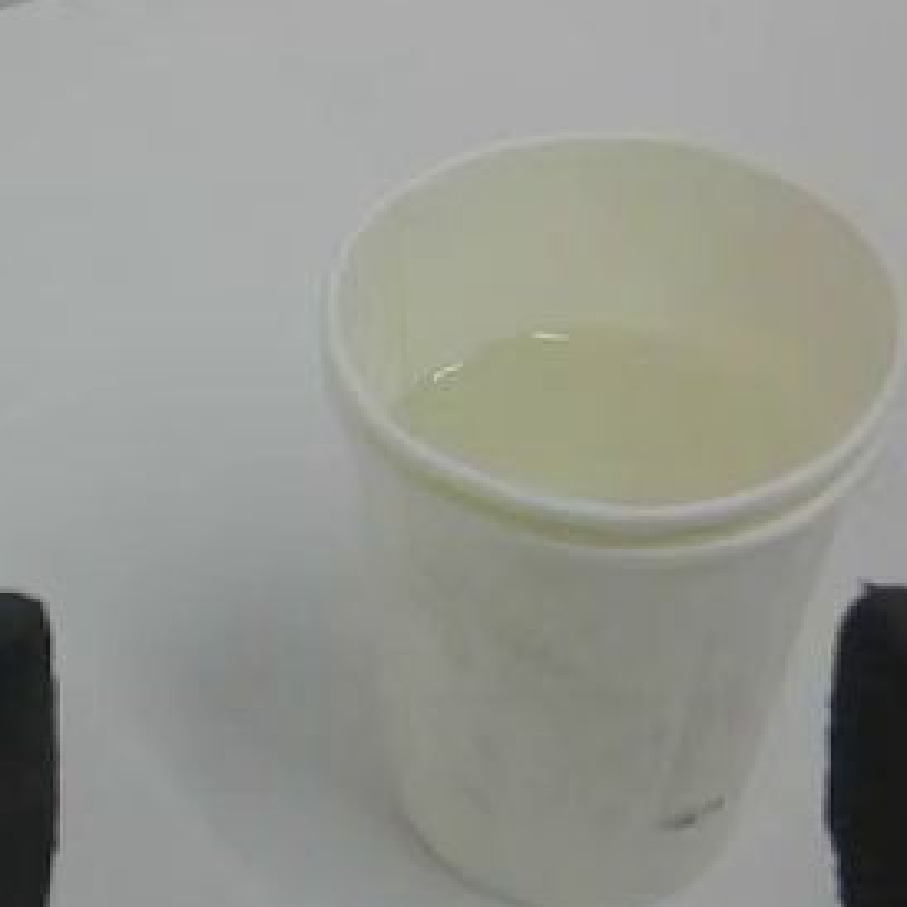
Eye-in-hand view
How long is the cup in reality? Use inches. Return JSON.
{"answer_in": 4.2}

What gripper opening do I need for the cup? Use inches. Return JSON.
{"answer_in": 2.4}

The cup — depth? Use inches. Return JSON.
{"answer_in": 7.3}

